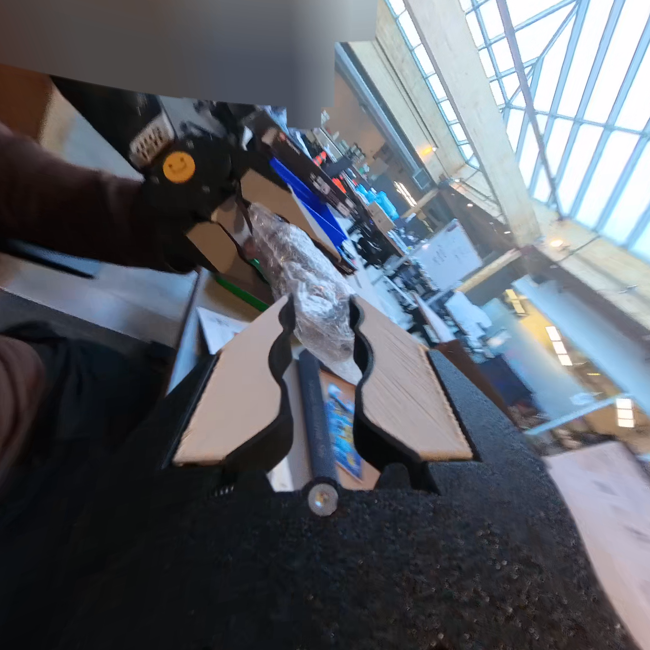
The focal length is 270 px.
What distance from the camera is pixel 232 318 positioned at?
0.54m

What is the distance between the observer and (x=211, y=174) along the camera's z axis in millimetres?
215

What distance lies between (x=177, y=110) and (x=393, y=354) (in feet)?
13.37

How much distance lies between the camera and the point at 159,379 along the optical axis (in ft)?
1.66

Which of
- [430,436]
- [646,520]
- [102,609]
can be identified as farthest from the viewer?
[646,520]

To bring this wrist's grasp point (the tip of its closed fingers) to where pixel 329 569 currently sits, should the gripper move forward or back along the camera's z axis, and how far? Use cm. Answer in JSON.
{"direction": "back", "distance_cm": 11.0}

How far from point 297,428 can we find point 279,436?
455mm

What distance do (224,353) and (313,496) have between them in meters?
0.06

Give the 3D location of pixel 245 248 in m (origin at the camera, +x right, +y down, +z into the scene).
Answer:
(-0.079, -0.076, 0.271)

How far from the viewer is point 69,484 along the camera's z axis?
304mm

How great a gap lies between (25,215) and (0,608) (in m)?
0.35

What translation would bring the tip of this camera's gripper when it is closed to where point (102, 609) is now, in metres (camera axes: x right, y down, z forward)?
(-0.031, 0.055, -0.114)

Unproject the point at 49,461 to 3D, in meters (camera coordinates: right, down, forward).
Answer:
(-0.298, 0.148, 0.295)

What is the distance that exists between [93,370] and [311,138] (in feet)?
16.46

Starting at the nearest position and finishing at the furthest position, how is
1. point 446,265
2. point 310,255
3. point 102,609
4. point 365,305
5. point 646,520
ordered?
point 102,609 < point 365,305 < point 310,255 < point 646,520 < point 446,265

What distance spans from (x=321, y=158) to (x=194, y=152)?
407.9 cm

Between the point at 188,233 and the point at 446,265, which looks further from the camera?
the point at 446,265

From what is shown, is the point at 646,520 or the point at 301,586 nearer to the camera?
the point at 301,586

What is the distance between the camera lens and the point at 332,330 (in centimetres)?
15.1

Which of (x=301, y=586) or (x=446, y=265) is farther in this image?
(x=446, y=265)

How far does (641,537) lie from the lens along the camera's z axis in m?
0.51

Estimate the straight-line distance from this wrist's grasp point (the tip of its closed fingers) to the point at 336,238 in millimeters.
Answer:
835

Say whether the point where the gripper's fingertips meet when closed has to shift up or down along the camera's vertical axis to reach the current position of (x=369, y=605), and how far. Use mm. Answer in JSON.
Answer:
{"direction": "down", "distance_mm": 55}

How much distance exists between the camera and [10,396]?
302 mm

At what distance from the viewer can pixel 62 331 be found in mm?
935

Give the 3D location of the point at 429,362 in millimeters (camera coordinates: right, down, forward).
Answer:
(35, 12, 91)

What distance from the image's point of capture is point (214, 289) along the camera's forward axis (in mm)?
554
